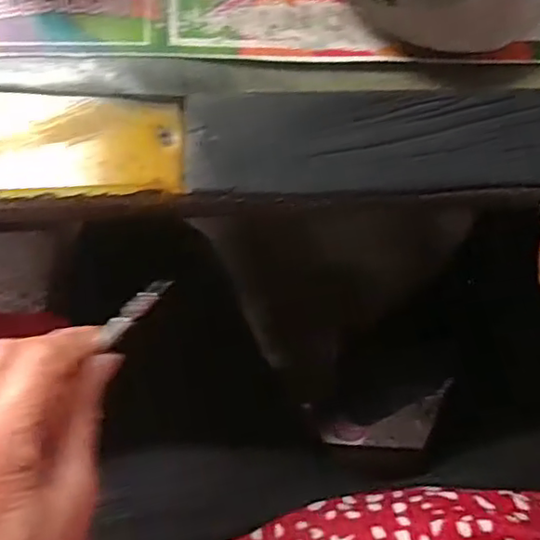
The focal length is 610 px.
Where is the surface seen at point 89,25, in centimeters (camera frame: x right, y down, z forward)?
(-9.1, -12.5, 28.6)

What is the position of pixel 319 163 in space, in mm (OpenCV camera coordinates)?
(23, -54, 293)

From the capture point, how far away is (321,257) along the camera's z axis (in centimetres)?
93.7

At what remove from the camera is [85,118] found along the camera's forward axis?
27.8 cm

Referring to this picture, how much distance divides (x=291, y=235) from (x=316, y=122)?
636mm

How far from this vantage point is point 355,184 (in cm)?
29.5

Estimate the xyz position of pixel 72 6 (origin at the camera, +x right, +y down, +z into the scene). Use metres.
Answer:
(-0.101, -0.135, 0.287)

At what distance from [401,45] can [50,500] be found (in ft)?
0.842

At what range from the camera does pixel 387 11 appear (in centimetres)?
29.9

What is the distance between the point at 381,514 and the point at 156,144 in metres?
0.237

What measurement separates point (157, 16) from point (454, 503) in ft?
1.006

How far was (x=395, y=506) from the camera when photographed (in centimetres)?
37.1

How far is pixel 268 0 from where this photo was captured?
302 mm

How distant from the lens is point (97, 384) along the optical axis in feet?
0.880

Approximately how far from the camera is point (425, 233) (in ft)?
2.932

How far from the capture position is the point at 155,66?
0.927ft
